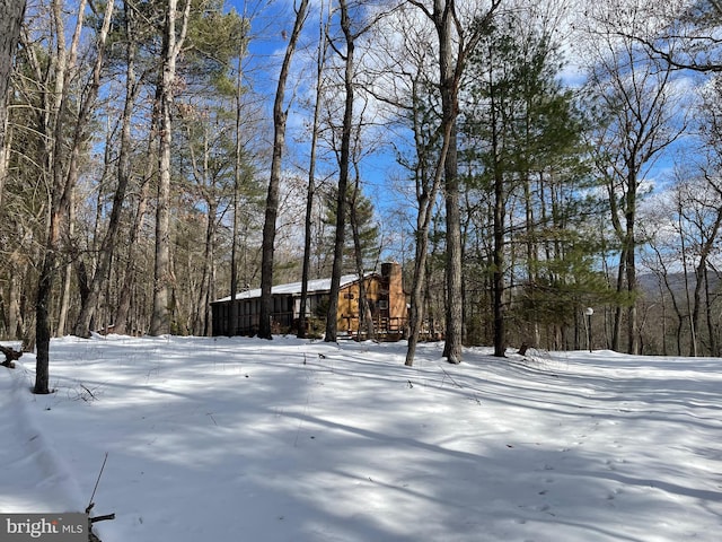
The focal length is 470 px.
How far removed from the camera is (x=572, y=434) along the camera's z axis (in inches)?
198

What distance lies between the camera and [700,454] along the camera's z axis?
4.35m

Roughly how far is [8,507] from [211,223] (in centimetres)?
2120

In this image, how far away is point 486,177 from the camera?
33.8ft

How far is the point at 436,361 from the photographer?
9117 millimetres

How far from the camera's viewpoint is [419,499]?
3346 mm

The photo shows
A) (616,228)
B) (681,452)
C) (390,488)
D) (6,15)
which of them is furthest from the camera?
(616,228)

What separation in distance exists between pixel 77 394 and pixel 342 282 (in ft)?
71.5

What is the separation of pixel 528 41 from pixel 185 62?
11986 mm

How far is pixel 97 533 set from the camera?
259 centimetres

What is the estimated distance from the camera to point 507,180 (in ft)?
35.1

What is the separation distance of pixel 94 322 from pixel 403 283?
17924mm

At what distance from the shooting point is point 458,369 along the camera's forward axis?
8.38 m

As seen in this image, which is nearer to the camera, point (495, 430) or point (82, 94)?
point (495, 430)

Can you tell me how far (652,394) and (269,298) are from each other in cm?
857

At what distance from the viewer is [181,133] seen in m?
21.1

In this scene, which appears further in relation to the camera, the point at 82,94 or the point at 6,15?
the point at 82,94

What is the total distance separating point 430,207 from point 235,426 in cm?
554

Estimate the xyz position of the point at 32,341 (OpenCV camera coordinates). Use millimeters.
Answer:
(-5431, 1164, 7828)

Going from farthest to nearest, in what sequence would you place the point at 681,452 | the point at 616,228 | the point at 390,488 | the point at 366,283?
the point at 366,283 → the point at 616,228 → the point at 681,452 → the point at 390,488

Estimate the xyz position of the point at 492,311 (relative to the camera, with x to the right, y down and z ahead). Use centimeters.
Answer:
(298, 91, 1073)

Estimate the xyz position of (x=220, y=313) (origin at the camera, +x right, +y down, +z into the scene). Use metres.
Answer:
(-9.61, 2.89, 32.44)
